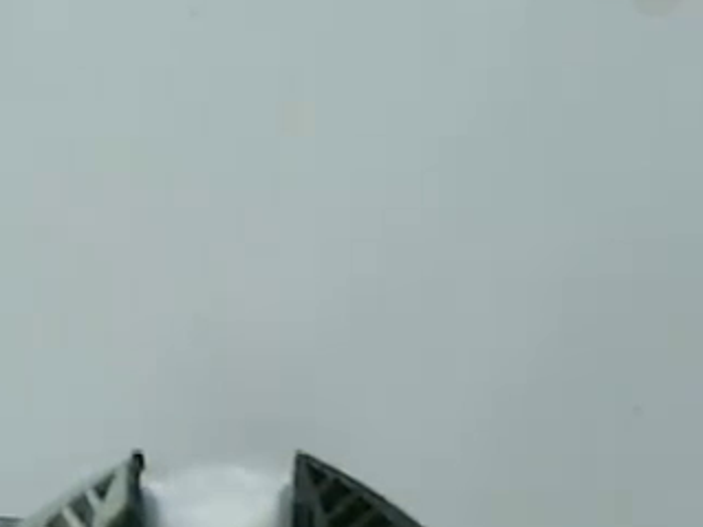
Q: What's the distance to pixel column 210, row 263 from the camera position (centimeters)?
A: Its depth is about 51.4 cm.
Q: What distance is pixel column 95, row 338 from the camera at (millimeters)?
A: 520 mm, roughly.
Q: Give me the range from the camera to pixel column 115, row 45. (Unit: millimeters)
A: It's about 466 mm away.
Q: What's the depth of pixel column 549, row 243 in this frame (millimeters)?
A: Its depth is about 542 mm.
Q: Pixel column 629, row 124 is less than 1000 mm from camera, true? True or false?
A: true
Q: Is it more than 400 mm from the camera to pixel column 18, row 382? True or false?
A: true
